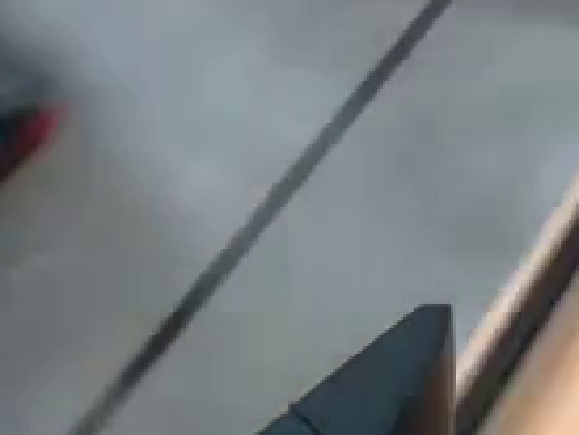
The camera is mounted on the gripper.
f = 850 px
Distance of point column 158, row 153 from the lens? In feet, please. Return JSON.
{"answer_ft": 8.5}
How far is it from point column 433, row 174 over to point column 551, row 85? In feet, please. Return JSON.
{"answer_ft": 1.1}
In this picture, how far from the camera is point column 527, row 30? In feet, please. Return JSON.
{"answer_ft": 6.8}
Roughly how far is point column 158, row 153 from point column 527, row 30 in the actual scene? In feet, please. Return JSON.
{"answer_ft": 3.7}
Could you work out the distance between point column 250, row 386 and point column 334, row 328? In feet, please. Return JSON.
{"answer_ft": 0.7}
